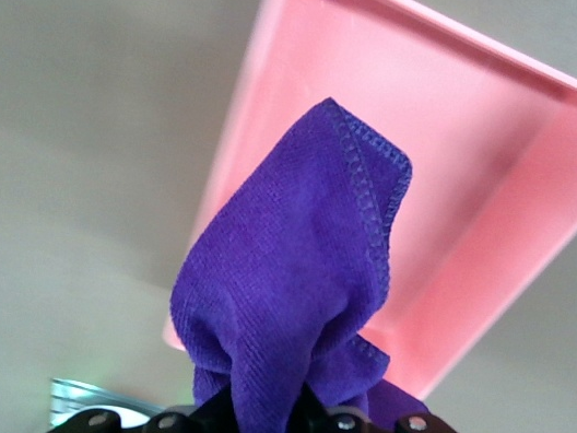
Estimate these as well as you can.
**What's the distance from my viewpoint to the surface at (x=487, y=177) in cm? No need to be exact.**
36cm

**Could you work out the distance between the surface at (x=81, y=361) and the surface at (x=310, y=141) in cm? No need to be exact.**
55cm

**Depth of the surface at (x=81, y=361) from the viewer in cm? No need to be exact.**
56cm

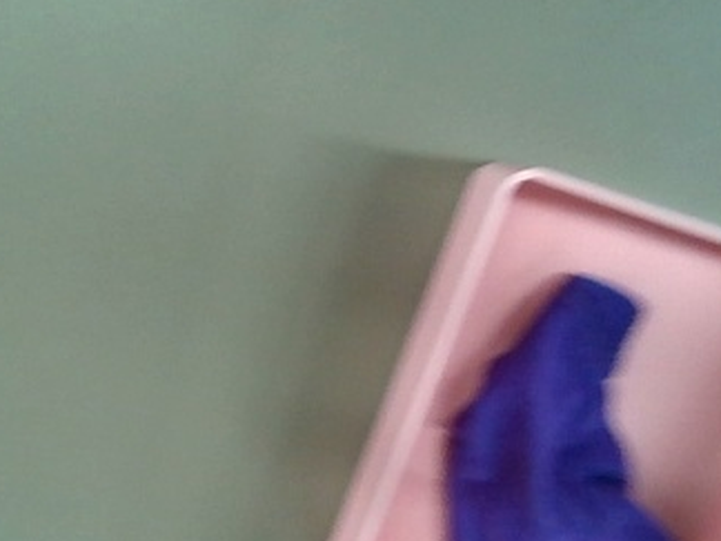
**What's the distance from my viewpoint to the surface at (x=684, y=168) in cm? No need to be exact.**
51cm

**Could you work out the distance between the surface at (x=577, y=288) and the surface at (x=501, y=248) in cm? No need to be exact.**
5cm

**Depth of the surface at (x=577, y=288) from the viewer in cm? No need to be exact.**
51cm

